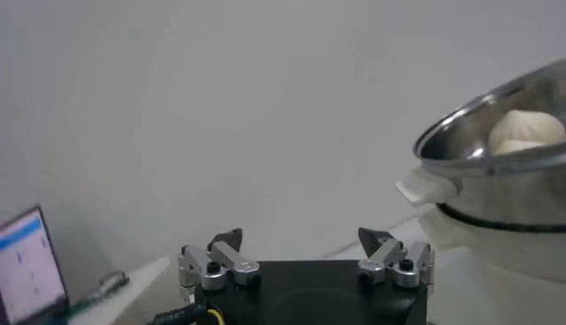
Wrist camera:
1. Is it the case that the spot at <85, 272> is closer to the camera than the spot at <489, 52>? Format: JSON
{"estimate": false}
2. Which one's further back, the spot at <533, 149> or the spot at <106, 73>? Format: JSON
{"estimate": "spot at <106, 73>"}
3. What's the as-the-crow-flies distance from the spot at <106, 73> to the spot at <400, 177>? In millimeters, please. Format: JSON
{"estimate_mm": 721}
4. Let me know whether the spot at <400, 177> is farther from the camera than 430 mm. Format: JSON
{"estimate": true}
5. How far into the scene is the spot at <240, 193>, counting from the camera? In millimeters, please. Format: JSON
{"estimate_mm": 695}
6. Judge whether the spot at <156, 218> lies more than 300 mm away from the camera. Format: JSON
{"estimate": true}
